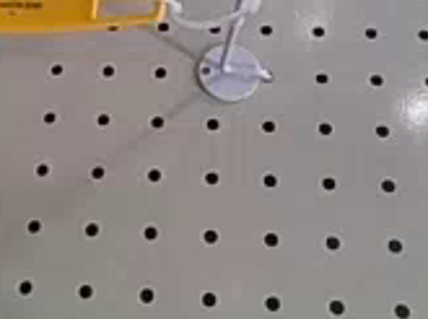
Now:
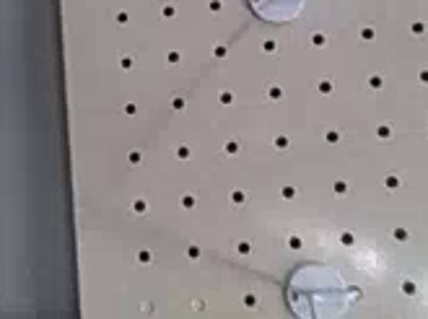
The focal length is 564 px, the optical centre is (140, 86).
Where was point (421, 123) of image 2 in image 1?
[378, 240]
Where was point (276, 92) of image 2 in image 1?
[212, 177]
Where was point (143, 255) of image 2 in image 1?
out of view
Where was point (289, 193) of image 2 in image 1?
[209, 300]
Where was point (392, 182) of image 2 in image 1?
[337, 308]
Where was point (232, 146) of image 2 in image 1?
[151, 232]
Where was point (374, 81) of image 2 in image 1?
[327, 183]
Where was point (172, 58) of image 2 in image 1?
[102, 121]
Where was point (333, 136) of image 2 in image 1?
[272, 239]
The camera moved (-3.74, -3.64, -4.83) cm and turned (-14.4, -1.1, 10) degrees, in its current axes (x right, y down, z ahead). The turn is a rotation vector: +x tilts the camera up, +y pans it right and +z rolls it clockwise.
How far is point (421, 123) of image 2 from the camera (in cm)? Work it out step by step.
Same point in image 1: (378, 240)
Lens distortion: small
With the camera's turn undone = (378, 240) rotated by (14.4, 1.1, -10) degrees = (395, 53)
Disparity in y = 53 − 123 = -70 px
Pixels from centre = 53 − 86 = -33 px
Depth = (focal length × move down − pixels from centre × move ahead) ÷ disparity = (564 × (-3.64) − (-33) × (-4.83)) ÷ (-70) = (-2052.96 − 159.39) ÷ (-70) = -2212.35 ÷ (-70) = 31.6 cm
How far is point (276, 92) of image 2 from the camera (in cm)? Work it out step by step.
Same point in image 1: (212, 177)
Lens distortion: small
With the camera's turn undone = (212, 177) rotated by (14.4, 1.1, -10) degrees = (225, 20)
Disparity in y = 20 − 92 = -72 px
Pixels from centre = 20 − 86 = -66 px
Depth = (focal length × move down − pixels from centre × move ahead) ÷ disparity = (564 × (-3.64) − (-66) × (-4.83)) ÷ (-72) = (-2052.96 − 318.78) ÷ (-72) = -2371.74 ÷ (-72) = 32.9 cm
